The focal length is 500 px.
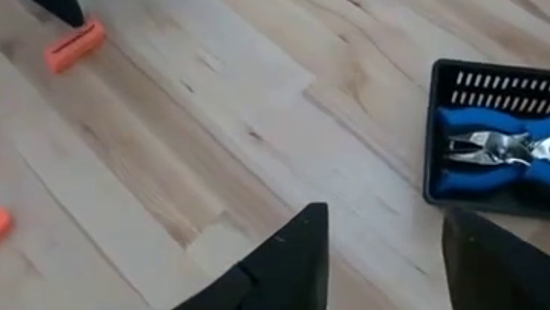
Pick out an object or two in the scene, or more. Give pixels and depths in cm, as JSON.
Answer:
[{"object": "black tray", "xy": [446, 168], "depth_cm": 36.1}]

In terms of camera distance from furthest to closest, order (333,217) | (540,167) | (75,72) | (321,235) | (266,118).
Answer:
(75,72)
(266,118)
(333,217)
(540,167)
(321,235)

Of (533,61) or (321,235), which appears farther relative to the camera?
(533,61)

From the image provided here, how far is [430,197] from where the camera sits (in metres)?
0.320

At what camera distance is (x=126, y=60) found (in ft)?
1.532

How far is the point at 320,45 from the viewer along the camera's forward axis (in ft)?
1.444

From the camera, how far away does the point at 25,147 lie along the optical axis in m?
0.450

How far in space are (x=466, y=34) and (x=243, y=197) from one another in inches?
9.48

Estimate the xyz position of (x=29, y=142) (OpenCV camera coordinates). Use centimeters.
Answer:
(-20.7, -1.1, 45.1)

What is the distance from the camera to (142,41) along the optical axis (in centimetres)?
47.1

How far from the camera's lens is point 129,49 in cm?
47.1

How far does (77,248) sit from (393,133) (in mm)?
266

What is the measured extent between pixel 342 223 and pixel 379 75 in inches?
5.26

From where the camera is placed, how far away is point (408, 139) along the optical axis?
395 millimetres

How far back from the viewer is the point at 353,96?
0.417 m

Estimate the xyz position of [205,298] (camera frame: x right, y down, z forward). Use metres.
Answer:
(-0.009, 0.019, 0.067)

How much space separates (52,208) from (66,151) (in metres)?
0.049

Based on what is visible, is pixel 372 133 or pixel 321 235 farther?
pixel 372 133
